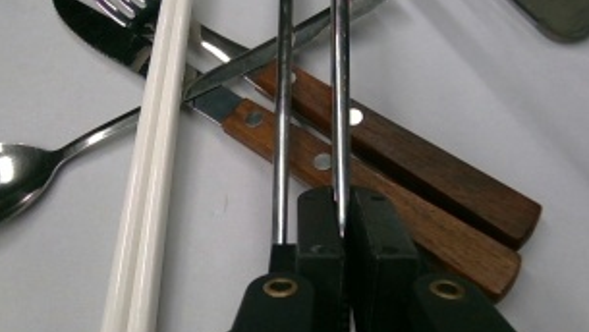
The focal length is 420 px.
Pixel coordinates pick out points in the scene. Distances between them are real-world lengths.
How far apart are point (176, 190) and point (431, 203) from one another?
0.261 ft

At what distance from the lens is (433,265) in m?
0.115

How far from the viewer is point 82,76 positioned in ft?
0.528

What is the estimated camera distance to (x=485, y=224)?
115 millimetres

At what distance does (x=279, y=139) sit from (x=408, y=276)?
0.160ft

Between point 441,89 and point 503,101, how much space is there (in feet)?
0.068

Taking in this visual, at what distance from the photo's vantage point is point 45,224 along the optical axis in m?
0.134

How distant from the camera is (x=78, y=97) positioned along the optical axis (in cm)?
15.6

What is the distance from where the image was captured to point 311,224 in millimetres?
83

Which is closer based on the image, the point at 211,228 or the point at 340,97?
the point at 340,97

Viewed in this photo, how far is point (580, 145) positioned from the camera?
13.3 centimetres

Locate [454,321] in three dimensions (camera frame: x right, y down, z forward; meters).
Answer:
(0.023, 0.022, 0.059)

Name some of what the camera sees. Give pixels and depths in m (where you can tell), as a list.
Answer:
- white chopsticks [153,149]: 0.132 m
- knife [275,132]
- fork [389,155]: 0.125 m

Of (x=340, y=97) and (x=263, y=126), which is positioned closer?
(x=340, y=97)

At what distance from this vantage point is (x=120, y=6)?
0.571 ft

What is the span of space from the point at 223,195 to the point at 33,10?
0.123m

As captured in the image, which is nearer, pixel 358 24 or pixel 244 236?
pixel 244 236

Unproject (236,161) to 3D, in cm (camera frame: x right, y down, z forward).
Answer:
(-1.9, -0.1, 13.9)
